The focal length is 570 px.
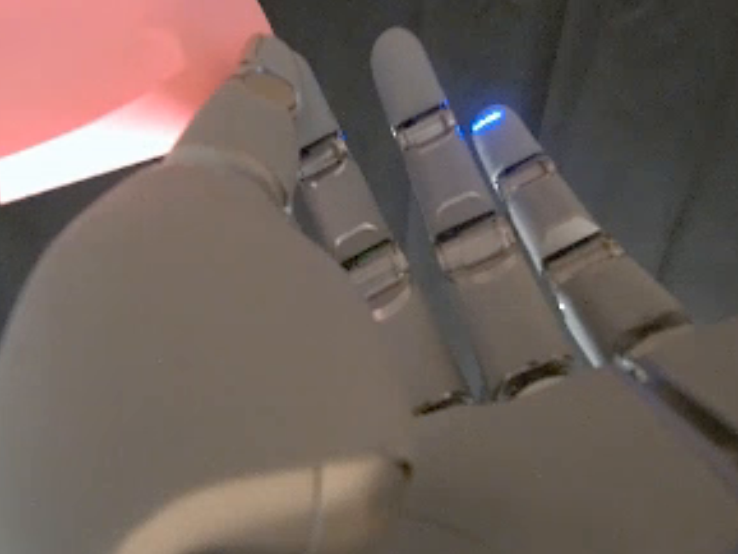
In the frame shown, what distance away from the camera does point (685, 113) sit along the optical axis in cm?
42.4

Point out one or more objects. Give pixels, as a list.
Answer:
- note (85, 54)

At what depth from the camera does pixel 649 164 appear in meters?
0.439

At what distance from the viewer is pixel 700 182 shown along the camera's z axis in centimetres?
43.5

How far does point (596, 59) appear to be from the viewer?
0.428m

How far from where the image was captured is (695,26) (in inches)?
16.00

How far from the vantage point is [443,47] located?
0.452 m

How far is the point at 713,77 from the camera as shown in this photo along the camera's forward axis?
0.412 m

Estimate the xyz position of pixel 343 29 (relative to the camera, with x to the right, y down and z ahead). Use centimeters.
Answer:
(-2.3, -19.0, 47.0)

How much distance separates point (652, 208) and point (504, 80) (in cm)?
14.1

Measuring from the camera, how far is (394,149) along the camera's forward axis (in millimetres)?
486

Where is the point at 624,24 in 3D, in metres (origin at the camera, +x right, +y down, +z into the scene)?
(0.176, -0.163, 0.416)
